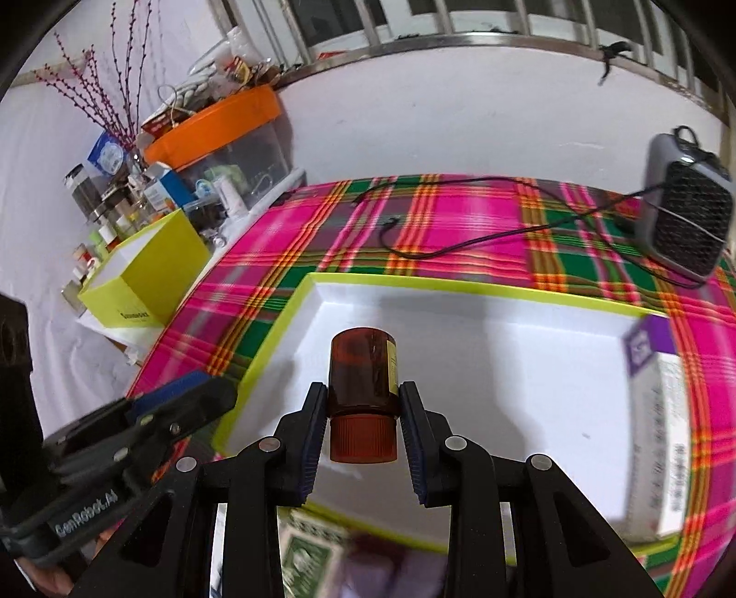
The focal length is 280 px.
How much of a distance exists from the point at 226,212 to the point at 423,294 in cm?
46.6

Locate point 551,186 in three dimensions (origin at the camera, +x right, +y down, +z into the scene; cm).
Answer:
(24.5, -17.2, 28.7)

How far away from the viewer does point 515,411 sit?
144 mm

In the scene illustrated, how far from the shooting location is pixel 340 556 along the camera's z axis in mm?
95

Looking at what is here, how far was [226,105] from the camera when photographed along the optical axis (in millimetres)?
322

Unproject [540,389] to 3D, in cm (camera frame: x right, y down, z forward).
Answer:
(10.7, 4.5, 14.7)

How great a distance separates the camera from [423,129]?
451mm

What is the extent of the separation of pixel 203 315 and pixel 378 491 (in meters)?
0.271

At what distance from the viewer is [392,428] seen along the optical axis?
108 millimetres

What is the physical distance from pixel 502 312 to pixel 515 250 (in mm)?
87

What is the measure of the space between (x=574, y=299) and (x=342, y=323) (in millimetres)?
172

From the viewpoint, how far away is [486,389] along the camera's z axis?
0.159 metres

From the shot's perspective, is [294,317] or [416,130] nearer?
[294,317]

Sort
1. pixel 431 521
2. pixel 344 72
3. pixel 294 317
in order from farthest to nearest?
pixel 344 72, pixel 294 317, pixel 431 521

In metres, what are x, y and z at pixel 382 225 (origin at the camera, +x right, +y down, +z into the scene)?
(0.019, -0.102, 0.308)

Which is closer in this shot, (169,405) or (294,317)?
(169,405)

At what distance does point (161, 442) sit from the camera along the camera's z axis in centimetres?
8.5

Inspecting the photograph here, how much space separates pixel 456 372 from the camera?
0.172 metres

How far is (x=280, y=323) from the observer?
204mm

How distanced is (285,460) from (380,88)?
0.578 meters

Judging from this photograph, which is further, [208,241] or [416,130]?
[416,130]

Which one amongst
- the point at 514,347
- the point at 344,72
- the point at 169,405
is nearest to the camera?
the point at 169,405

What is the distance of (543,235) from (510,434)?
0.658 feet
